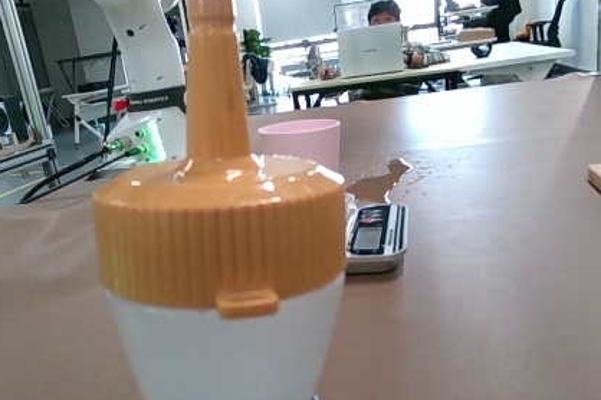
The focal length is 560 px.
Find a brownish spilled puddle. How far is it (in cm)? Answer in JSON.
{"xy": [373, 190], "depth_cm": 72.7}
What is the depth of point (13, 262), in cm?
63.7
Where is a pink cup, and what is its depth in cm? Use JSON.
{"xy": [312, 140], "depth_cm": 48.4}
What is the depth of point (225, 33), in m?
0.112
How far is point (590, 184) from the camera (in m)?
0.619
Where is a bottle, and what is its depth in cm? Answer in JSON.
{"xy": [223, 255], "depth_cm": 9.7}
